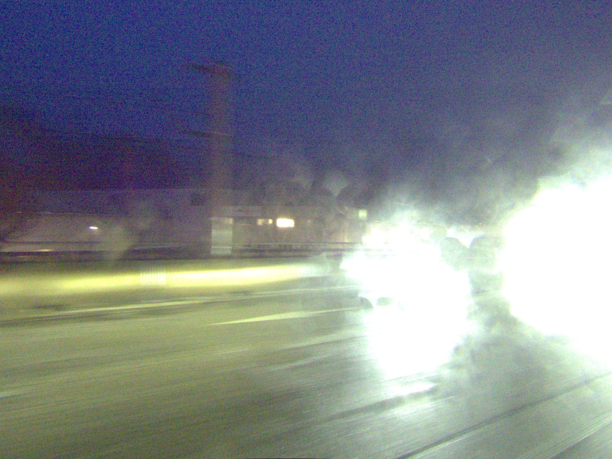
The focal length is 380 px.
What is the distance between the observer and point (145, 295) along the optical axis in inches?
278

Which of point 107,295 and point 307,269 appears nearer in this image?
point 107,295

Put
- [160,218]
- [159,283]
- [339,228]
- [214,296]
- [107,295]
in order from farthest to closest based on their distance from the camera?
[160,218]
[339,228]
[214,296]
[159,283]
[107,295]

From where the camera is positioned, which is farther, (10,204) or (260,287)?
(10,204)

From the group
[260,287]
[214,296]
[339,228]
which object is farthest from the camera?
[339,228]

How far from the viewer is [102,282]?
670 centimetres

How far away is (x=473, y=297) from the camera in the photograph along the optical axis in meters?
8.70

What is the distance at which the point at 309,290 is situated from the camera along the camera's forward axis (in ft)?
29.9

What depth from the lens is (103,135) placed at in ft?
34.3

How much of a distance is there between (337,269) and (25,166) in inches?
1087

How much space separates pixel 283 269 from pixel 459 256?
393 cm

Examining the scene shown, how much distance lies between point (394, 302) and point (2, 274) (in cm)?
744

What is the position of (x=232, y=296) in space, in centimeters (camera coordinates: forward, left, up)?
(799, 159, -138)

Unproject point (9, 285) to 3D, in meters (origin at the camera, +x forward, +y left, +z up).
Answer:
(5.96, 4.88, -0.88)

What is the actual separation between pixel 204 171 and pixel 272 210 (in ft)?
172

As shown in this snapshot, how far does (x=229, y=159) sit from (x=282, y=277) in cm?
290

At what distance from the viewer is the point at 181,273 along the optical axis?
755cm

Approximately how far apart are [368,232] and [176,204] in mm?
36106

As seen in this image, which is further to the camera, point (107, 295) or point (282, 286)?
point (282, 286)

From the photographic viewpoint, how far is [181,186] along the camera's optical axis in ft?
229

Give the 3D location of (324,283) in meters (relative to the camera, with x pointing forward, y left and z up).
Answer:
(9.38, -0.45, -1.30)

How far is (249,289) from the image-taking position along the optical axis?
27.2 feet

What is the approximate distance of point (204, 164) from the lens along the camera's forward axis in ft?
27.1
